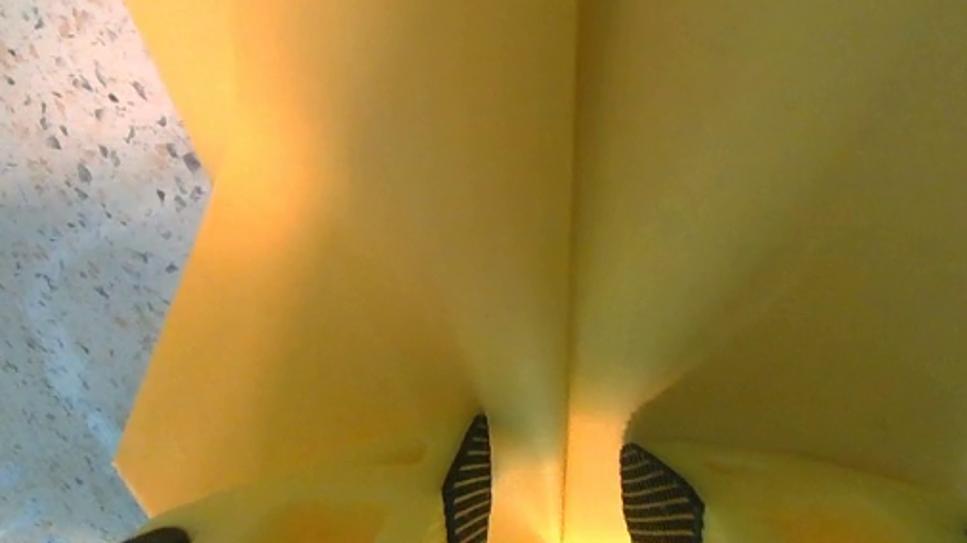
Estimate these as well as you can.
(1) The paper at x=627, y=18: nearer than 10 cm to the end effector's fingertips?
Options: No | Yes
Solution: Yes
